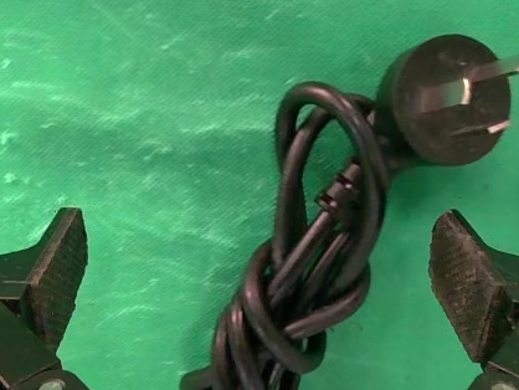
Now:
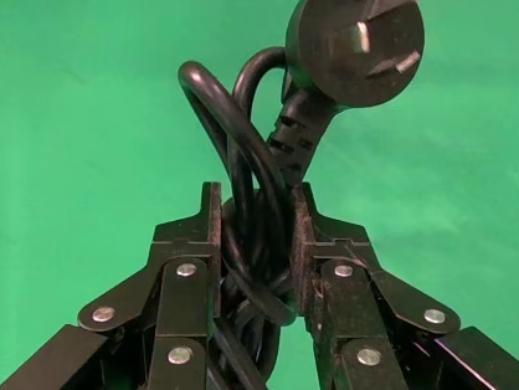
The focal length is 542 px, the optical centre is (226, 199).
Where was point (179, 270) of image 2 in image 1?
on the gripper
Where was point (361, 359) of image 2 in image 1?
on the gripper
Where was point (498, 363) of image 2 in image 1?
on the gripper
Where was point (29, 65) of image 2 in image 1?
out of view
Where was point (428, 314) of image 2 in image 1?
on the gripper
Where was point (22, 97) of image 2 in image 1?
out of view
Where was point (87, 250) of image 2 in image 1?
out of view
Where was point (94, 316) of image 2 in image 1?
on the gripper
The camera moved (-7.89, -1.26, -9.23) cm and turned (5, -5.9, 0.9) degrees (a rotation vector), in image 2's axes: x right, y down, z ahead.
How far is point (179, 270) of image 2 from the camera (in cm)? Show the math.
In image 1: it moves with the camera, so can't triangulate
Estimated depth: about 12.3 cm
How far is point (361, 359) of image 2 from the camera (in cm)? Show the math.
In image 1: it moves with the camera, so can't triangulate
Estimated depth: about 9.8 cm
